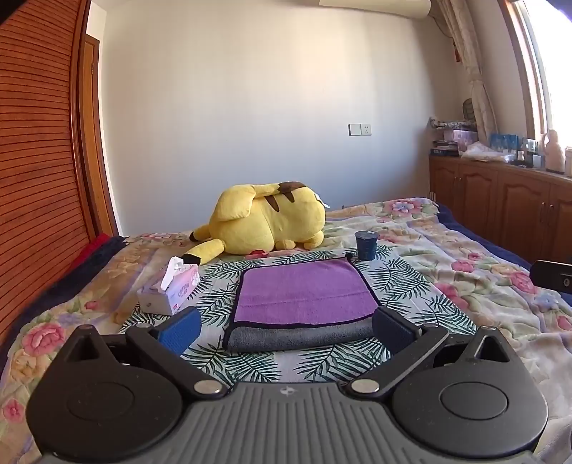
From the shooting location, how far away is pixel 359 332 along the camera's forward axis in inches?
16.14

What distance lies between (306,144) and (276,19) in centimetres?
103.0

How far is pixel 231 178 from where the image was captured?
1.812m

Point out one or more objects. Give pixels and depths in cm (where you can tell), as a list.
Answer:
- dark blue cup (365, 245): 68.1 cm
- yellow plush toy (264, 224): 84.6 cm
- tissue box (169, 291): 50.8 cm
- purple towel (304, 289): 57.7 cm
- wooden wardrobe (36, 178)

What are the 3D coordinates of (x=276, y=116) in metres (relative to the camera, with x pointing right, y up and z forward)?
(-0.093, 0.903, 1.681)

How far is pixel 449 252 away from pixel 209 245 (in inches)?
29.44

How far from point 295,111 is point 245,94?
0.373 m

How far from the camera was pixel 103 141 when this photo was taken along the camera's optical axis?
1577 millimetres

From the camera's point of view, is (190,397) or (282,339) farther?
(282,339)

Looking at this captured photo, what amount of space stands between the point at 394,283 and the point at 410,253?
22.8cm

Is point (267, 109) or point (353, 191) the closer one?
point (267, 109)

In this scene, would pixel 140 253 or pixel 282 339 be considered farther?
pixel 140 253

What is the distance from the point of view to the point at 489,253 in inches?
26.26

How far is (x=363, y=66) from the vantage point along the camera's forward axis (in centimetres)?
156.9

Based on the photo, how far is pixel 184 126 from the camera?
164.7 centimetres

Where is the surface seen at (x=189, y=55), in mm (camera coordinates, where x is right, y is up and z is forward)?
(-723, 1390, 1449)

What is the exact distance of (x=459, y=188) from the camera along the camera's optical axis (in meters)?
1.513

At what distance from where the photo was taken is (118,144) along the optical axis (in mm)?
1619
